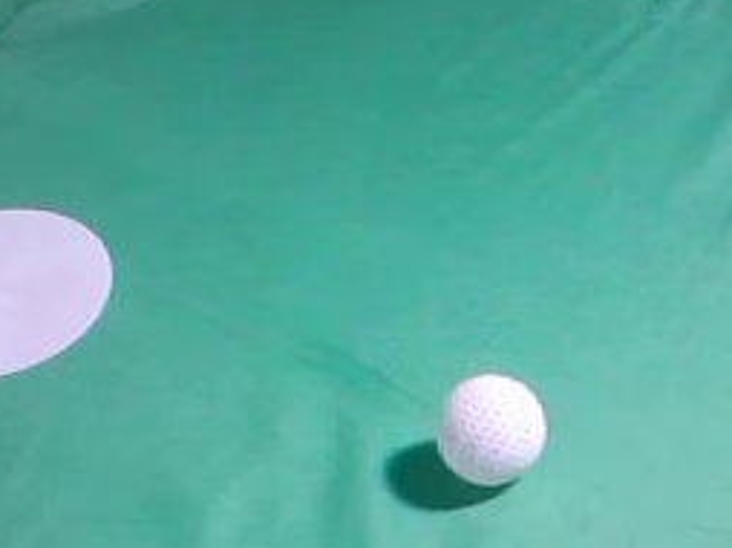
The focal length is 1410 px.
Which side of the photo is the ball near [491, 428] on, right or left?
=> right
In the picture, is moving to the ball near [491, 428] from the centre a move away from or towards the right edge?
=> towards
